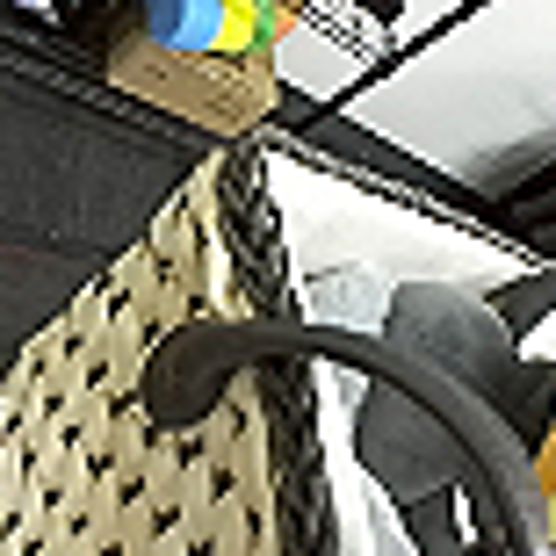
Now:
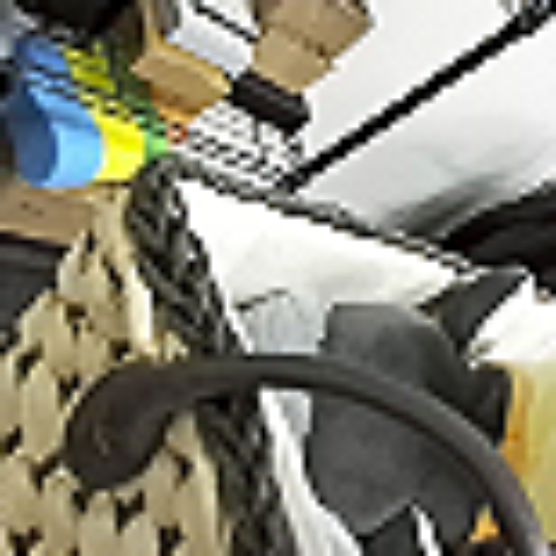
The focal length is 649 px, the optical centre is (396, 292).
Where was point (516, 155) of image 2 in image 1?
out of view
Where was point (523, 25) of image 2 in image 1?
out of view
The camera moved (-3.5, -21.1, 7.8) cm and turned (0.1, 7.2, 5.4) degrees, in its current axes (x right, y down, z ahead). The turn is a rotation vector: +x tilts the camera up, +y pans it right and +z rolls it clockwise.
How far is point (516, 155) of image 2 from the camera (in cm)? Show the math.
Match in image 1: out of view, so can't triangulate
Estimated depth ≈ 197.2 cm
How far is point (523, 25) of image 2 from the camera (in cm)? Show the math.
Match in image 1: out of view, so can't triangulate
Estimated depth ≈ 86.3 cm
